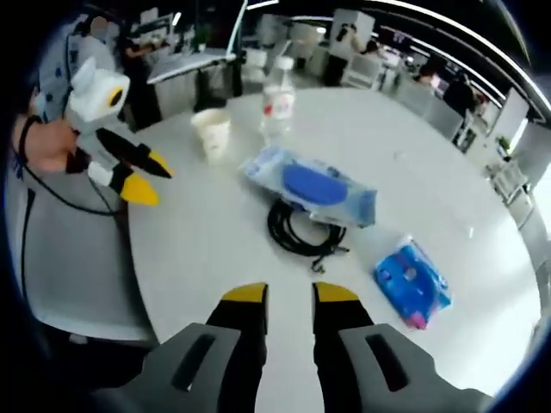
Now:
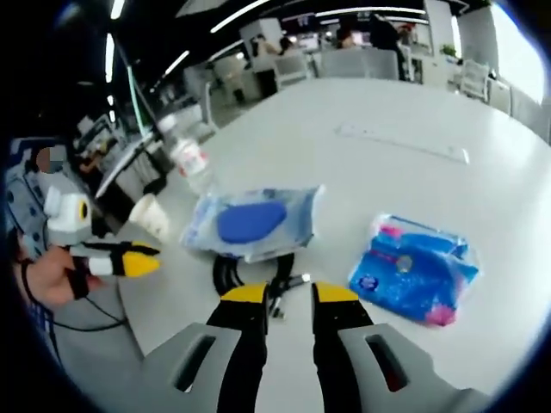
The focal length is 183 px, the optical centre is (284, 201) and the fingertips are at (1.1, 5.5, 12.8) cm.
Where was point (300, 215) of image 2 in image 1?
[361, 204]
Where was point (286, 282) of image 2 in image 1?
[334, 248]
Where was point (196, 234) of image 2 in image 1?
[258, 171]
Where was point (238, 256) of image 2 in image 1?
[305, 209]
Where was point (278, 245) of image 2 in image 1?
[340, 217]
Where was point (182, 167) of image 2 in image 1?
[272, 107]
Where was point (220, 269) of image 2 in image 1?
[275, 215]
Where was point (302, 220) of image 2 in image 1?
[363, 208]
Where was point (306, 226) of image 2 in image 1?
[368, 214]
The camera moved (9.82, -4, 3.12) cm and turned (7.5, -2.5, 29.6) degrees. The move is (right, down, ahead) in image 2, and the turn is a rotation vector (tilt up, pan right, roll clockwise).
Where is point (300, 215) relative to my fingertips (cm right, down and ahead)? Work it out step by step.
Same point in image 1: (361, 204)
Lens distortion: small
Corrected for the turn = (361, 204) rotated by (-7.5, 2.5, -29.6) degrees = (367, 186)
Shift in x = 367 - 300 = 67 px
Pixels from centre = 367 - 284 = 83 px
Depth = (focal length * move right - pixels from centre * move ahead) / shift = (183 * 9.82 - 83 * 3.12) / 67 = (1797.06 - 258.96) / 67 = 1538.1 / 67 = 23.0 cm
Right of the camera = (x - centre x) * depth / focal length = (300 - 284) * 23.0 / 183 = 2.0 cm
Down from the camera = (y - centre y) * depth / focal length = (215 - 201) * 23.0 / 183 = 1.8 cm
Offset = (right, down, depth) - fingertips = (2.0, 1.8, 23.0) - (1.1, 5.5, 12.8) = (0.9, -3.7, 10.2) cm
Would the fingertips close on that exact spot? no
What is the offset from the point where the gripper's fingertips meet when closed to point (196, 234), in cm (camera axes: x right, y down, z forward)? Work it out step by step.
Same point in image 1: (258, 171)
Lens distortion: too large to triangulate
Depth by eye ~ 26.5 cm
Right of the camera ~ -14.1 cm
Down from the camera ~ 5.3 cm
Offset = (right, down, depth) - fingertips = (-14.1, 5.3, 26.5) - (1.1, 5.5, 12.8) = (-15.2, -0.2, 13.7) cm
Would the fingertips close on that exact spot? no
